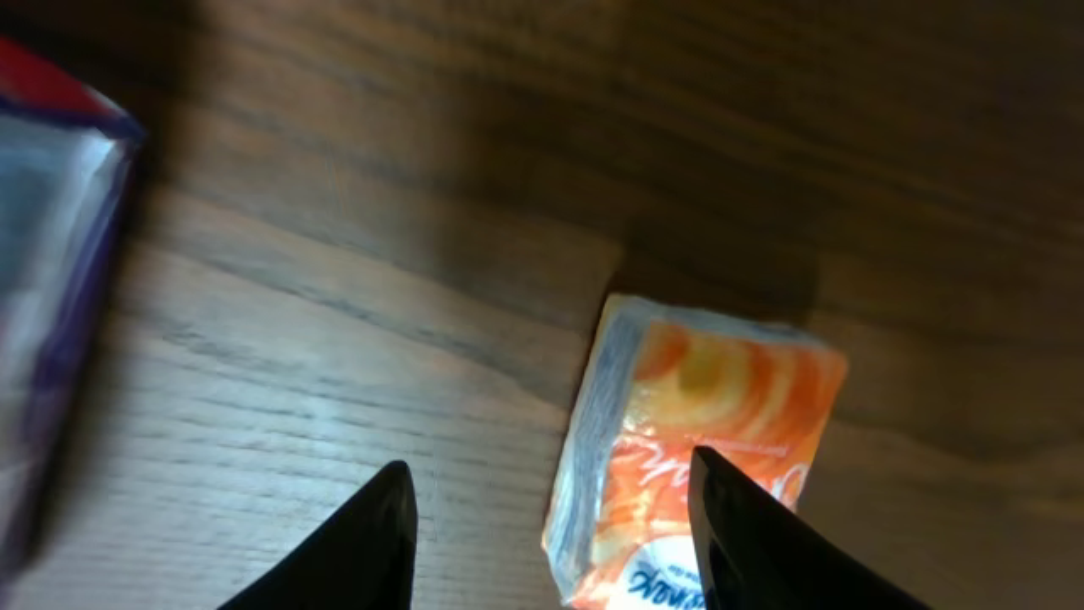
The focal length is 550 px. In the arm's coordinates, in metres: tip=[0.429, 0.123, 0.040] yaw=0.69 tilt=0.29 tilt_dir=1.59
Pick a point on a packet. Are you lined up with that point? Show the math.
Packet: at (720, 382)
Where the gripper would land: (503, 399)
Gap right in the image ≈ 0.043 m
Gap up in the image ≈ 0.014 m
Image right, in the arm's axes = (cos(yaw), sin(yaw)) = (cos(0.69), sin(0.69)) = (0.771, 0.637)
Image up, in the arm's axes = (-sin(yaw), cos(yaw)) = (-0.637, 0.771)
Move = gap right × image right + gap up × image up = 0.043 × (0.771, 0.637) + 0.014 × (-0.637, 0.771) = (0.024, 0.038) m
Goal = tip + move = (0.429, 0.123) + (0.024, 0.038) = (0.453, 0.161) m
Length of the move = √(0.024² + 0.038²) = 0.045 m
Lined up (within 0.02 m)? 0.045 ≥ 0.02, so no
